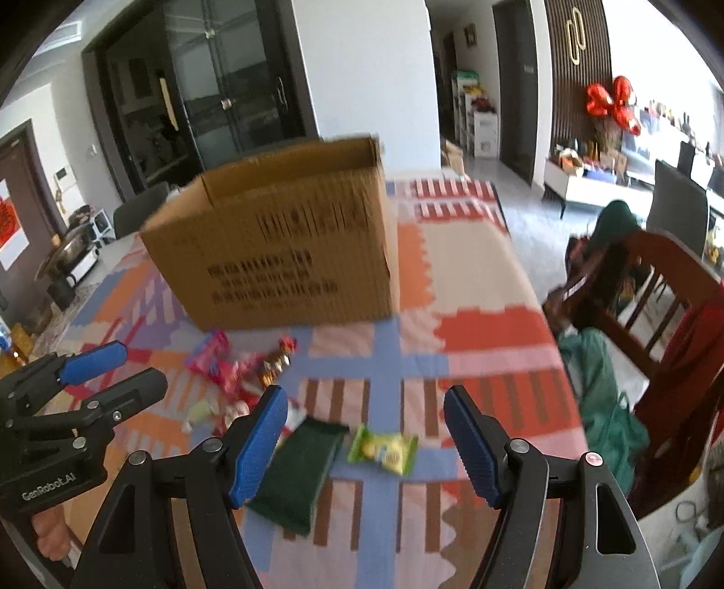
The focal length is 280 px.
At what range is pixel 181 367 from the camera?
0.876 ft

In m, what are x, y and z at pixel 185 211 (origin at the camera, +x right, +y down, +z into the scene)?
(-0.208, -0.102, 0.275)

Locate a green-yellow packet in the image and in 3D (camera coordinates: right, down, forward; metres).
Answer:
[384,447], at (0.016, 0.105, 0.173)

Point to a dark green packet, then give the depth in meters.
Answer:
(297, 468), 0.168 meters

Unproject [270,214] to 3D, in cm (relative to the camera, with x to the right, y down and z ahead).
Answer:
(-6.7, -5.9, 19.3)

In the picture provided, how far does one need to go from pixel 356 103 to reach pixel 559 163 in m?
1.589

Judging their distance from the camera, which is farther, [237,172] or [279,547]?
[237,172]

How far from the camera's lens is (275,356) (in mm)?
244

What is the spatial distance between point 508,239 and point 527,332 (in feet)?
0.636

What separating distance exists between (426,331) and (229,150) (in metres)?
1.673

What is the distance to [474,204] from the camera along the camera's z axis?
1.450 ft

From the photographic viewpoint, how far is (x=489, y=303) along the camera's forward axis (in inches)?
10.67

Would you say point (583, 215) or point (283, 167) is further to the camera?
point (583, 215)

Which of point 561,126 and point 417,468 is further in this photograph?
point 561,126

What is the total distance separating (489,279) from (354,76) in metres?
1.246

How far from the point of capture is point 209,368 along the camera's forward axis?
0.233m

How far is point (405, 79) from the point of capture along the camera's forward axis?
3.339 ft

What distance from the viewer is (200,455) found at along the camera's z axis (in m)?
0.062

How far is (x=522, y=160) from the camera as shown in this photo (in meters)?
2.409
